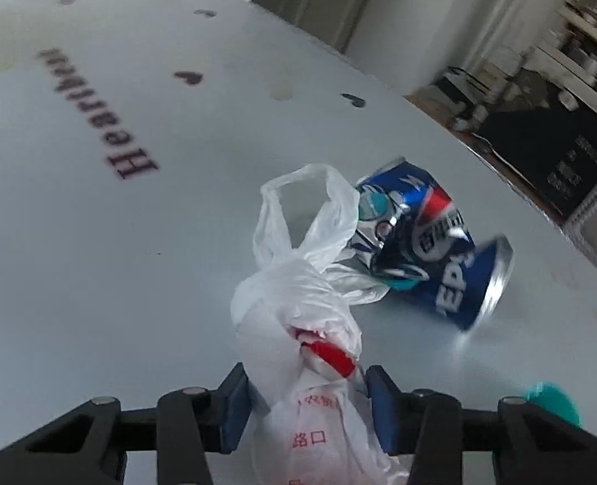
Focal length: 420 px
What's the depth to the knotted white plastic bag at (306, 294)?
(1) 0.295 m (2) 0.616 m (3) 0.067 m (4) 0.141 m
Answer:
4
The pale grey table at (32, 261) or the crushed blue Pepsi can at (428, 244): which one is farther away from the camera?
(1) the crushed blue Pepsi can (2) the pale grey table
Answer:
1
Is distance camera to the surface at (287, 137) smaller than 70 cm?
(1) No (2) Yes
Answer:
2
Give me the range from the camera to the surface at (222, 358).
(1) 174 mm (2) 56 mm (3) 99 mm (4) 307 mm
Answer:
1
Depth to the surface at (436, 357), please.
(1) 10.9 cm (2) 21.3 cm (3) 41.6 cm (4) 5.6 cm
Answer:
2
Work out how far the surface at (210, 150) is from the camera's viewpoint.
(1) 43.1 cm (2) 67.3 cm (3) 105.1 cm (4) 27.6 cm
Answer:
4
